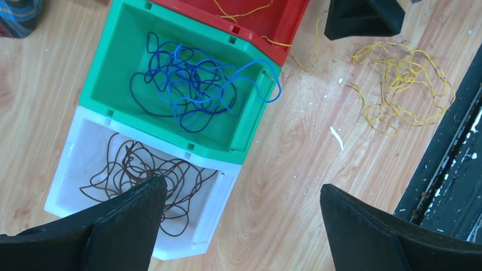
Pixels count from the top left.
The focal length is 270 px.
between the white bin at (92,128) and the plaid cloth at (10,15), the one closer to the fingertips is the white bin.
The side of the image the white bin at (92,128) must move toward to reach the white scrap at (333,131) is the right.
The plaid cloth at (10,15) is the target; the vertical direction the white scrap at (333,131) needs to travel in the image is up.
